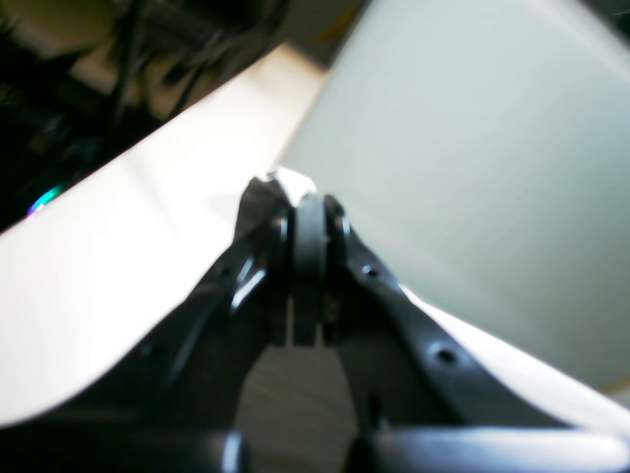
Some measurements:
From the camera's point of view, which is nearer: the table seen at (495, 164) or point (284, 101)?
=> The table seen at (495, 164)
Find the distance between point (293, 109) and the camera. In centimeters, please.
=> Around 100.1 centimeters
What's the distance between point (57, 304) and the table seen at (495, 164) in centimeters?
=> Around 58.2 centimeters
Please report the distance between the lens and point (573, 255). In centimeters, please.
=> Around 57.5 centimeters
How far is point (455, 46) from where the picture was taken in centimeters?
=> Around 45.9 centimeters
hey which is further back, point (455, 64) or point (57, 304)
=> Point (455, 64)
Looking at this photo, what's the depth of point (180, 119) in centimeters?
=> Around 69.6 centimeters
